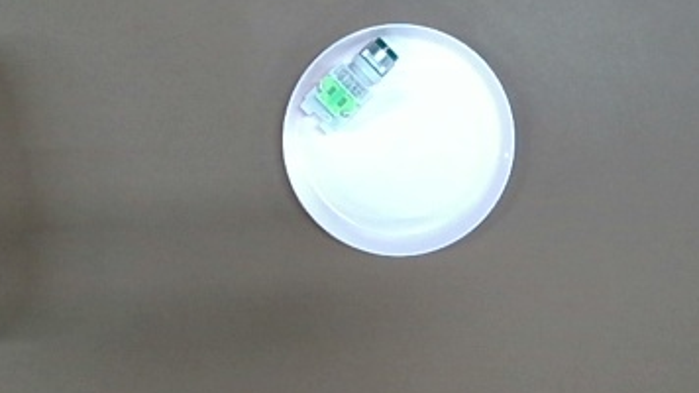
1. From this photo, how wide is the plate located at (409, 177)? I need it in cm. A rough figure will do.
about 18 cm
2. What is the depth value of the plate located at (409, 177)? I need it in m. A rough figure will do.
about 0.62 m
